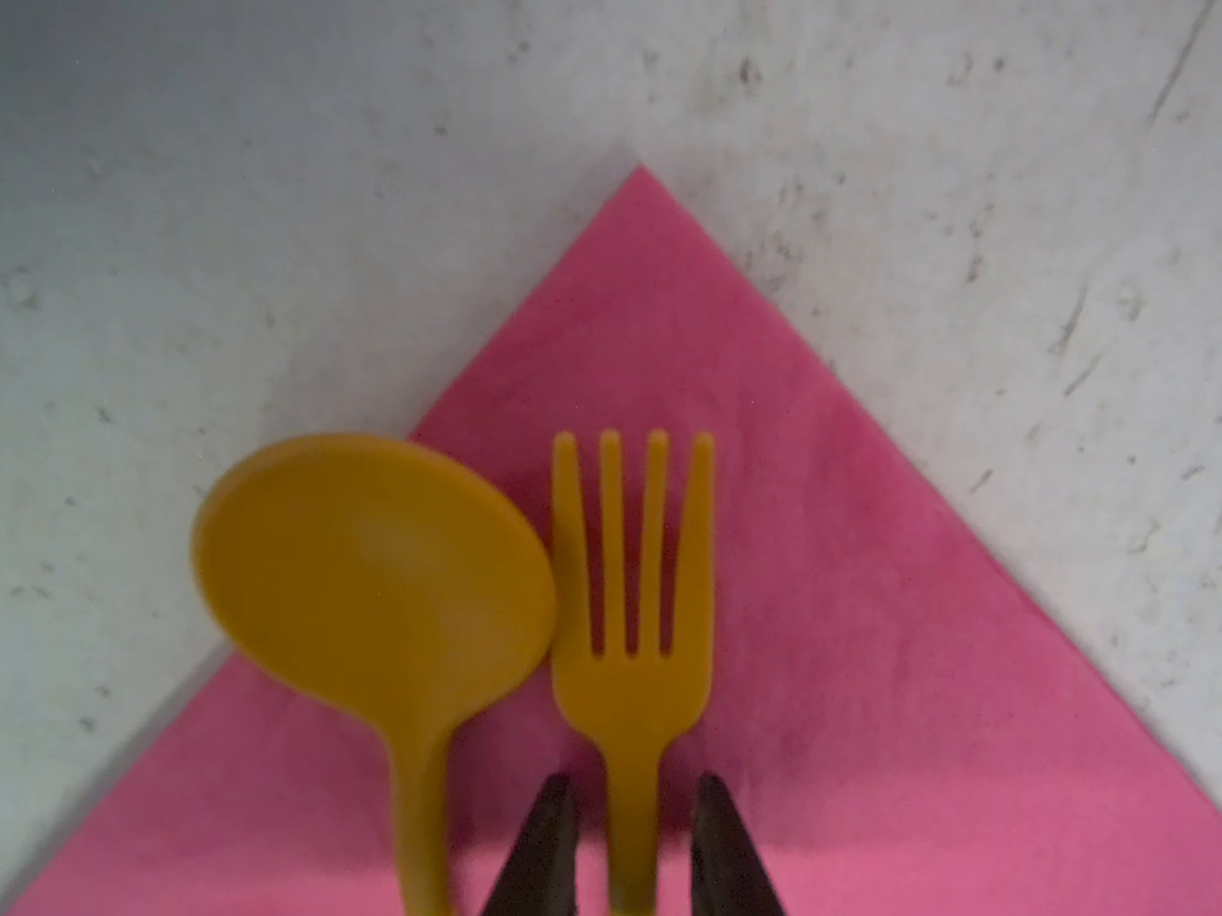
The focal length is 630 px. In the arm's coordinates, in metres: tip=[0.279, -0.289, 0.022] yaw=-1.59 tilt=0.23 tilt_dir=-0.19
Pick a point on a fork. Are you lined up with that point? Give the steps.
Fork: at (628, 691)
Going straight down, the gripper lands at: (634, 819)
Gap right in the image ~ 0.000 m
Gap up in the image ~ 0.021 m
Image right, in the arm's axes = (cos(yaw), sin(yaw)) = (cos(-1.59), sin(-1.59)) = (-0.019, -1.000)
Image up, in the arm's axes = (-sin(yaw), cos(yaw)) = (1.000, -0.019)
Move = gap right * image right + gap up * image up = 0.000 * (-0.019, -1.000) + 0.021 * (1.000, -0.019) = (0.021, 0.000) m
Target = tip + move = (0.279, -0.289) + (0.021, 0.000) = (0.300, -0.289) m
Length of the move = sqrt(0.021**2 + 0.000**2) = 0.021 m
Lined up (within 0.02 m)? 0.021 >= 0.02, so no
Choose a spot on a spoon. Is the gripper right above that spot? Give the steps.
Spoon: at (374, 562)
Going straight down, the gripper lands at: (634, 819)
Gap right in the image ~ -0.030 m
Gap up in the image ~ 0.043 m
Image right, in the arm's axes = (cos(yaw), sin(yaw)) = (cos(-1.59), sin(-1.59)) = (-0.019, -1.000)
Image up, in the arm's axes = (-sin(yaw), cos(yaw)) = (1.000, -0.019)
Move = gap right * image right + gap up * image up = -0.030 * (-0.019, -1.000) + 0.043 * (1.000, -0.019) = (0.044, 0.029) m
Target = tip + move = (0.279, -0.289) + (0.044, 0.029) = (0.323, -0.260) m
Length of the move = sqrt(0.044**2 + 0.029**2) = 0.053 m
Lined up (within 0.02 m)? 0.053 >= 0.02, so no
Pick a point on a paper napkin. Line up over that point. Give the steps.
Paper napkin: at (872, 727)
Going straight down, the gripper lands at: (634, 819)
Gap right in the image ~ 0.036 m
Gap up in the image ~ 0.013 m
Image right, in the arm's axes = (cos(yaw), sin(yaw)) = (cos(-1.59), sin(-1.59)) = (-0.019, -1.000)
Image up, in the arm's axes = (-sin(yaw), cos(yaw)) = (1.000, -0.019)
Move = gap right * image right + gap up * image up = 0.036 * (-0.019, -1.000) + 0.013 * (1.000, -0.019) = (0.012, -0.036) m
Target = tip + move = (0.279, -0.289) + (0.012, -0.036) = (0.291, -0.325) m
Length of the move = sqrt(0.012**2 + (-0.036)**2) = 0.038 m
Lined up already (within 0.02 m)? 0.038 >= 0.02, so no
